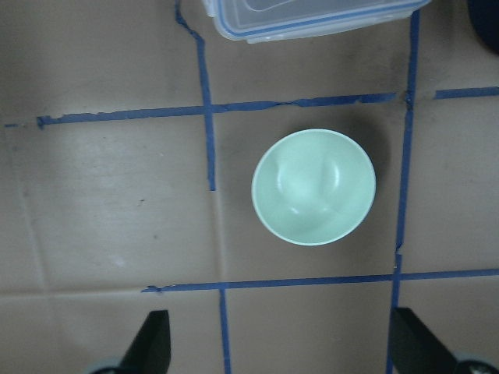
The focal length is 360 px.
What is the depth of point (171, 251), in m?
0.483
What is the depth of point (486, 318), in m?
0.505
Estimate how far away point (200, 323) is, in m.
0.516
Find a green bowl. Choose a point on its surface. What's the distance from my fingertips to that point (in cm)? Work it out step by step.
Where the fingertips would meet: at (278, 319), depth: about 16.0 cm
Green bowl: at (314, 183), depth: about 45.1 cm
Forward = object depth - fingertip depth = 45.1 - 16.0 = 29.1 cm
Right of the fingertips: about 6.5 cm
Down from the fingertips: about -6.1 cm
Straight-line distance = sqrt(forward^2 + right^2 + down^2) = sqrt(29.1^2 + 6.5^2 + (-6.1)^2) = 30.4 cm
